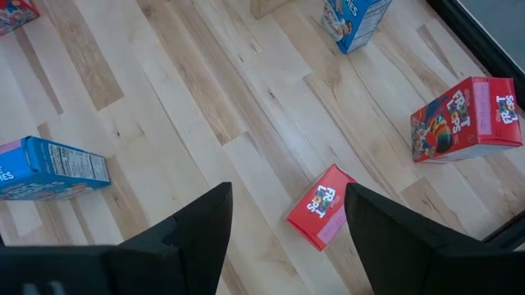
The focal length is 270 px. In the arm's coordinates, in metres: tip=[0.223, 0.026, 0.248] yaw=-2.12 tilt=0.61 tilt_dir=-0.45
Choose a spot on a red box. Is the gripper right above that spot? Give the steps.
Red box: at (316, 217)
Where the gripper would land: (287, 210)
Offset right in the image ≈ 0.026 m
Offset up in the image ≈ -0.010 m
Image right, in the arm's axes = (cos(yaw), sin(yaw)) = (cos(-2.12), sin(-2.12)) = (-0.522, -0.853)
Image up, in the arm's axes = (-sin(yaw), cos(yaw)) = (0.853, -0.522)
Move = offset right × image right + offset up × image up = 0.026 × (-0.522, -0.853) + (-0.010) × (0.853, -0.522) = (-0.022, -0.017) m
Target = tip + move = (0.223, 0.026) + (-0.022, -0.017) = (0.201, 0.009) m
Length of the move = √((-0.022)² + (-0.017)²) = 0.028 m
Lined up (within 0.02 m)? 0.028 ≥ 0.02, so no
